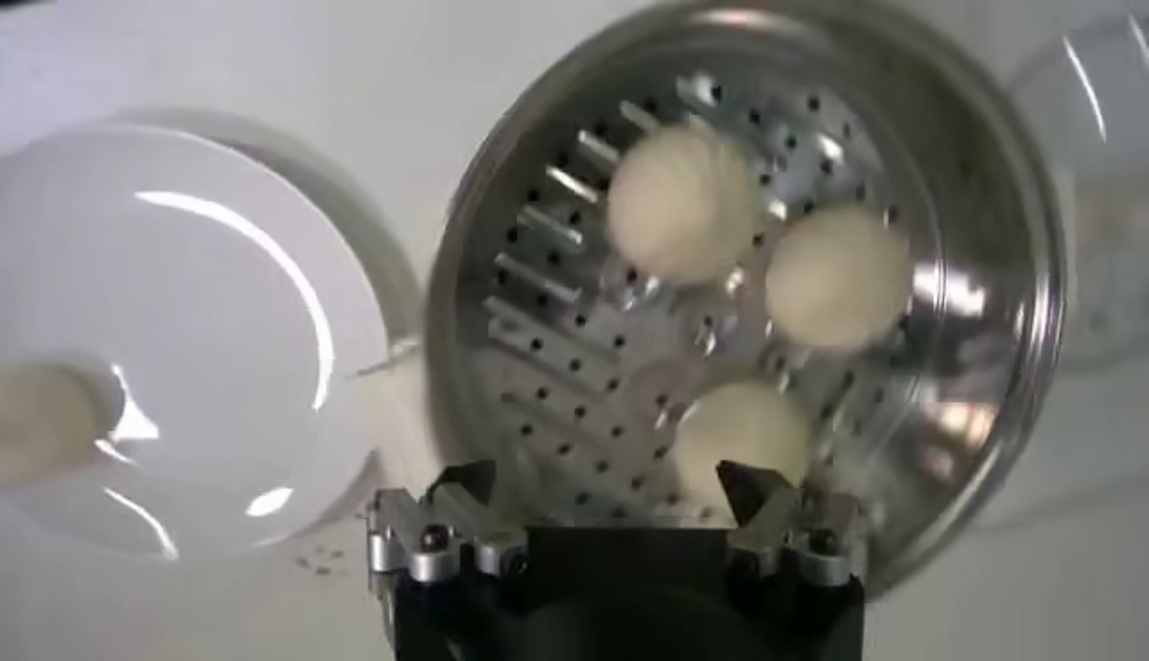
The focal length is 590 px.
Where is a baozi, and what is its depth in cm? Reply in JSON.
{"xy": [684, 189], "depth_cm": 26.0}
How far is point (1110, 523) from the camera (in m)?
0.51
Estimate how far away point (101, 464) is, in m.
0.44
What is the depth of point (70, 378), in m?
0.43
